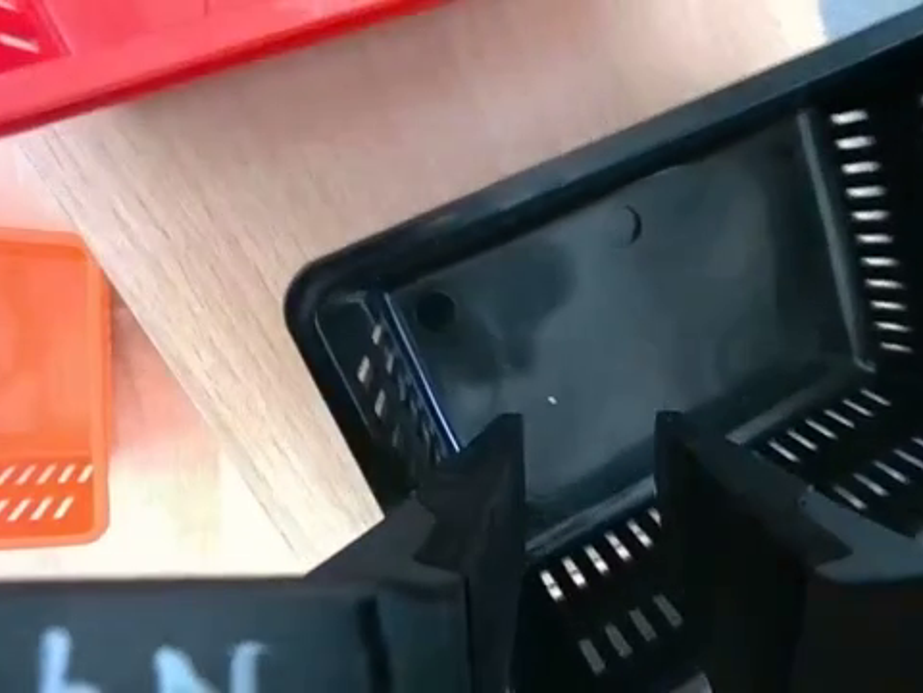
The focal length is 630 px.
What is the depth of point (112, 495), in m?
0.28
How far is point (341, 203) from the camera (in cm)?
14.6
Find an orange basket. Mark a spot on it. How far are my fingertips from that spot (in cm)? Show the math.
Where the fingertips would meet: pixel (591, 454), depth ≈ 10.9 cm
Orange basket: pixel (12, 285), depth ≈ 24.6 cm
Forward = object depth - fingertip depth = 24.6 - 10.9 = 13.7 cm
Right of the fingertips ≈ -21.7 cm
Down from the fingertips ≈ -4.3 cm
Total distance = √(forward² + right² + down²) = √(13.7² + (-21.7)² + (-4.3)²) = 26.0 cm
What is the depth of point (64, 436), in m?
0.26
